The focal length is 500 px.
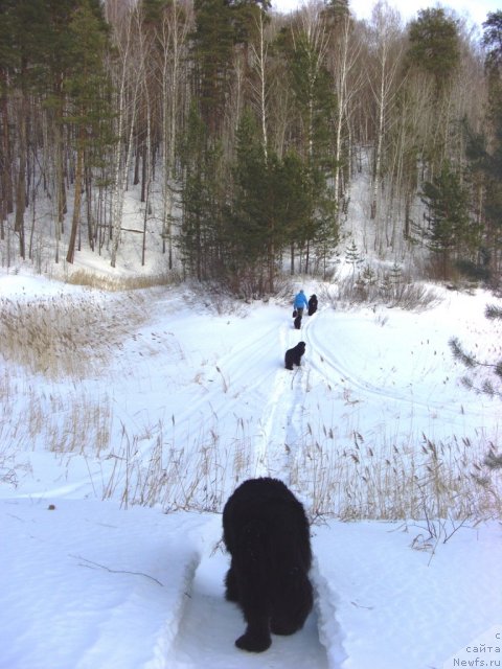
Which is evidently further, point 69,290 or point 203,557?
point 69,290

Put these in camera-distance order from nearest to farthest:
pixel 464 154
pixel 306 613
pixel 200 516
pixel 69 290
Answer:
1. pixel 306 613
2. pixel 200 516
3. pixel 464 154
4. pixel 69 290

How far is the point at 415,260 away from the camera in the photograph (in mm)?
32438

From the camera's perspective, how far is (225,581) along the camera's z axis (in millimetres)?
3062

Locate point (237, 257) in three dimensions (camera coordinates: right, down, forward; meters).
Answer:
(-0.59, -3.48, 22.45)

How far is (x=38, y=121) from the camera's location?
38.0 meters

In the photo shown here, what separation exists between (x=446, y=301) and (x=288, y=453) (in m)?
17.2

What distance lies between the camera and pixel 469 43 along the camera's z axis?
45.2 m

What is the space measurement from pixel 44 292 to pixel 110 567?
18886 mm

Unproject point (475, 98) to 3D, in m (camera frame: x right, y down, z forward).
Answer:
(17.10, -17.97, 37.78)

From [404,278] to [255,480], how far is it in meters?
24.0

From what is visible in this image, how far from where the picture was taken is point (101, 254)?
34.1 meters

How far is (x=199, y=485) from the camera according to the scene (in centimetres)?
573

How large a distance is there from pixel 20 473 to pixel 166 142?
107 ft

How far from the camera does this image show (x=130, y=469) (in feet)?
19.2

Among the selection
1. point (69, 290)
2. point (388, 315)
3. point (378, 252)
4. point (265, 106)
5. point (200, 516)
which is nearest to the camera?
point (200, 516)

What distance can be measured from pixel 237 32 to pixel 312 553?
39971mm

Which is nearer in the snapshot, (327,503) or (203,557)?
(203,557)

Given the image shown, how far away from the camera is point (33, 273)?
2314 cm

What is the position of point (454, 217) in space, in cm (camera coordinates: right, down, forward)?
(1091, -626, 2659)

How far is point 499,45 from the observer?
27891mm

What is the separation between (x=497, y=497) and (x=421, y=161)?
38288mm

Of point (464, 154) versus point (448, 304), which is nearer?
point (464, 154)
